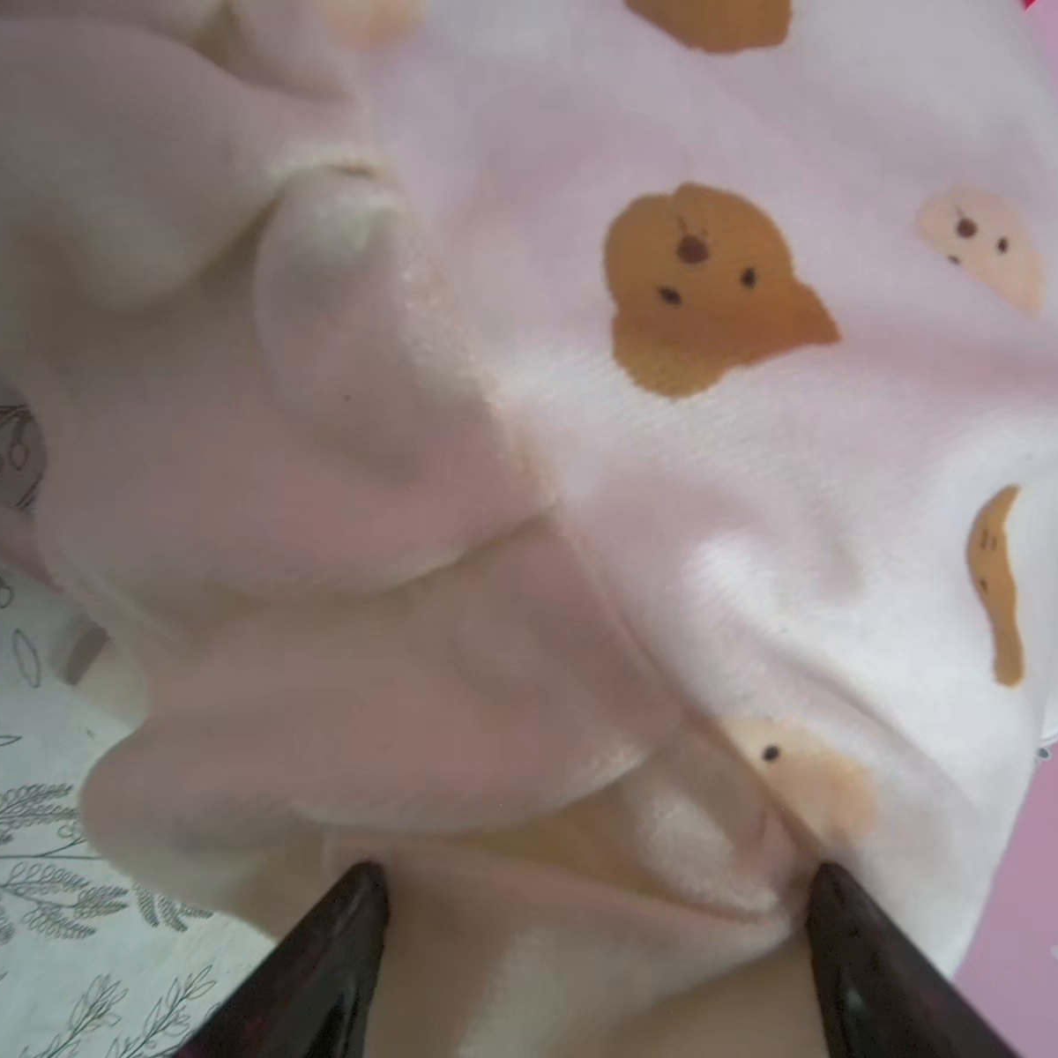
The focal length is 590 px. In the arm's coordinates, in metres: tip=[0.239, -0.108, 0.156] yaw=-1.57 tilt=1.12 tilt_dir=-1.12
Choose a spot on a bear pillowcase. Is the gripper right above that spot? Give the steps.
Bear pillowcase: pixel (614, 346)
Spot straight below the gripper: (606, 879)
Offset right in the picture ≈ -0.007 m
Offset up in the picture ≈ 0.077 m
Picture right, in the arm's axes = (cos(yaw), sin(yaw)) = (cos(-1.57), sin(-1.57)) = (0.001, -1.000)
Picture up, in the arm's axes = (-sin(yaw), cos(yaw)) = (1.000, 0.001)
Move = offset right × picture right + offset up × picture up = -0.007 × (0.001, -1.000) + 0.077 × (1.000, 0.001) = (0.077, 0.007) m
New position = tip + move = (0.239, -0.108) + (0.077, 0.007) = (0.316, -0.101) m
Length of the move = √(0.077² + 0.007²) = 0.077 m
Lined up (within 0.02 m)? 0.077 ≥ 0.02, so no
